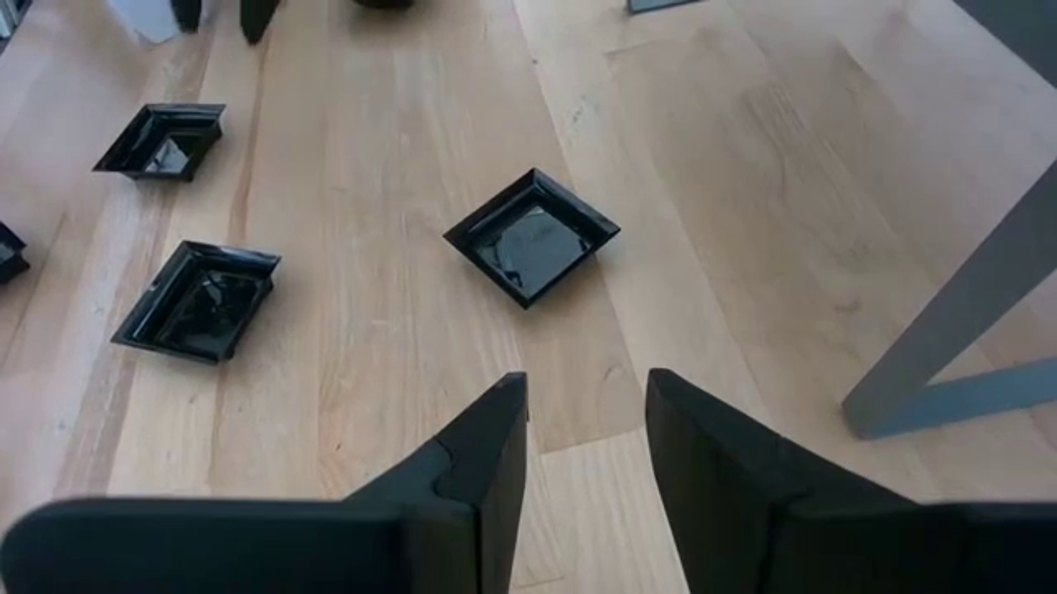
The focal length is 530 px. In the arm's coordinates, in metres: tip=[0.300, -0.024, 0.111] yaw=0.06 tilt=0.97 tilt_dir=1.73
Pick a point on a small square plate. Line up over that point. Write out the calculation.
Small square plate: at (170, 134)
Going straight down, the gripper lands at: (601, 521)
Error right in the picture ≈ -0.263 m
Error up in the picture ≈ 0.240 m
Picture right, in the arm's axes = (cos(yaw), sin(yaw)) = (cos(0.06), sin(0.06)) = (0.998, 0.060)
Picture up, in the arm's axes = (-sin(yaw), cos(yaw)) = (-0.060, 0.998)
Move = error right × picture right + error up × picture up = -0.263 × (0.998, 0.060) + 0.240 × (-0.060, 0.998) = (-0.277, 0.224) m
Goal = tip + move = (0.300, -0.024) + (-0.277, 0.224) = (0.023, 0.200) m
Length of the move = √((-0.277)² + 0.224²) = 0.356 m
Already lined up (within 0.02 m)? 0.356 ≥ 0.02, so no
